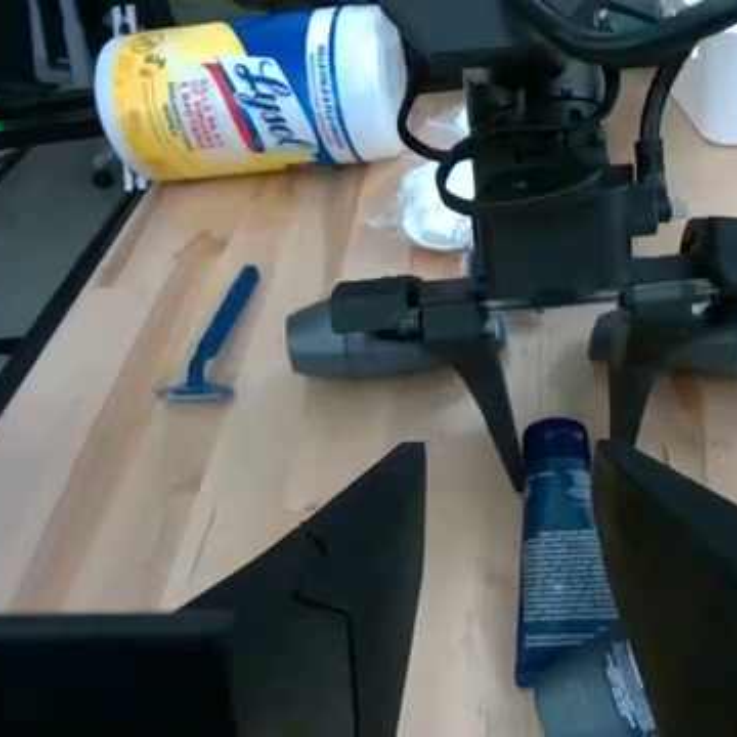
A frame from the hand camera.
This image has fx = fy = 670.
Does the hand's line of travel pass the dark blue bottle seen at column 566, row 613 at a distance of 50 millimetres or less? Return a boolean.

False

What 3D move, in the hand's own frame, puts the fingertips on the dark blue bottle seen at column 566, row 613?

30 millimetres to the right, 117 millimetres down, 102 millimetres forward

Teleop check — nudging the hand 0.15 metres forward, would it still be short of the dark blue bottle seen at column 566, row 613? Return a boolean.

False

